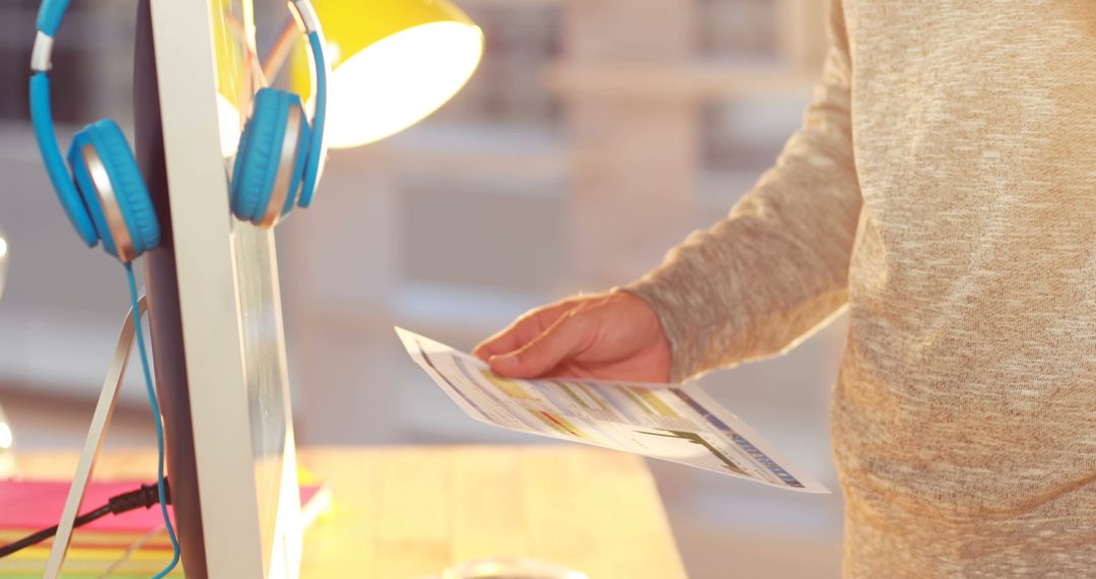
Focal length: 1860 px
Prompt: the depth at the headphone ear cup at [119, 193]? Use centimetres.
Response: It's about 101.7 centimetres away.

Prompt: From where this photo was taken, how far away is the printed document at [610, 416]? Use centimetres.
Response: The printed document at [610, 416] sits about 128.0 centimetres away.

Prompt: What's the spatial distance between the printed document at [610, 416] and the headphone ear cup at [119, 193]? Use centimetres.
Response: Estimated: 40.7 centimetres.

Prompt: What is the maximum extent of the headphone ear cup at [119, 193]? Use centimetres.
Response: It measures roughly 7.6 centimetres.

